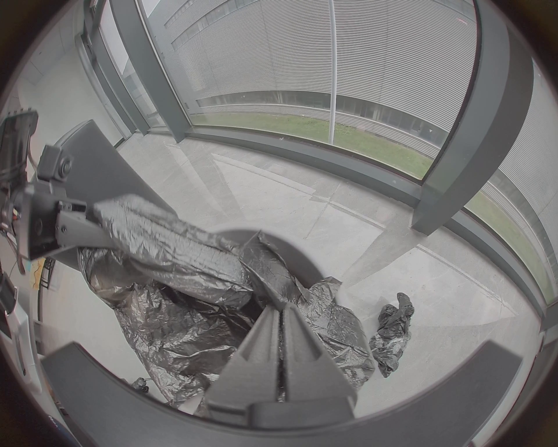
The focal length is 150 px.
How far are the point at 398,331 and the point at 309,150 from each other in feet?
1.940

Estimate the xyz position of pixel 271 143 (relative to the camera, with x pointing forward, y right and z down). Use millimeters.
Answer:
(589, -34, -337)

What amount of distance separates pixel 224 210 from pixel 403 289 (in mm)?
582

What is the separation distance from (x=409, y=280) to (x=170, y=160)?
1294mm

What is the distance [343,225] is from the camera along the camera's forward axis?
0.405 meters

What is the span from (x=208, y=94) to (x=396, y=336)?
3.720ft

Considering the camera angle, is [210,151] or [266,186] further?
[210,151]

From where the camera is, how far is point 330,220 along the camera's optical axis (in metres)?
0.421

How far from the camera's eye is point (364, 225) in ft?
1.295

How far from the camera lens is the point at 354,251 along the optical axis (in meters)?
0.365

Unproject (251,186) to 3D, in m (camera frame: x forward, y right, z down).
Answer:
(0.539, -0.101, -0.137)

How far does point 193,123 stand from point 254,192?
92.2 centimetres

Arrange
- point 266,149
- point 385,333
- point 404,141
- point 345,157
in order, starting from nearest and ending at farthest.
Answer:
point 385,333 < point 404,141 < point 345,157 < point 266,149

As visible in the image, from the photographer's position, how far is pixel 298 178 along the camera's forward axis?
523 mm

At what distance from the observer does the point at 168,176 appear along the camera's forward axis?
70.5cm

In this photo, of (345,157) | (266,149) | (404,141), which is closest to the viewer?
(404,141)

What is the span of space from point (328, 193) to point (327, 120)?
0.831ft

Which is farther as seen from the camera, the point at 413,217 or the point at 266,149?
the point at 266,149

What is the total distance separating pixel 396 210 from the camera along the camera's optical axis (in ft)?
1.305

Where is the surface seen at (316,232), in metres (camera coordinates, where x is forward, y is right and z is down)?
(0.409, 0.102, 0.025)

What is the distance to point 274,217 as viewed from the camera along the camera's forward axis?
1.492ft

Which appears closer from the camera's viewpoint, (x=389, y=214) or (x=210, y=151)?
(x=389, y=214)

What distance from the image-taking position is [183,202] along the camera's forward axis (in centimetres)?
56.5
